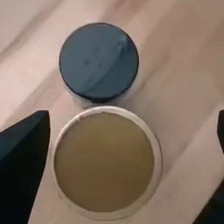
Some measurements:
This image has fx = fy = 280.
**Before the grasp: does the black cap at pixel (99, 61) fit within a 9.9 centimetres grip aperture? Write 1 for yes and 0 for no.**
1

